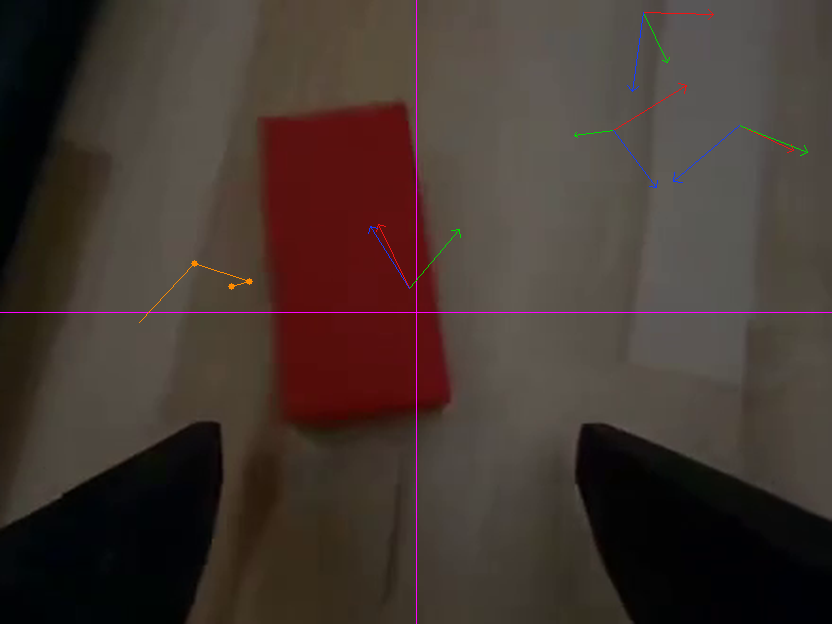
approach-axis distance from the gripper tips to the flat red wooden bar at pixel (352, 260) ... 2.0 cm
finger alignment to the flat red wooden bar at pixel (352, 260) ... 1.0 cm left / 3.1 cm up
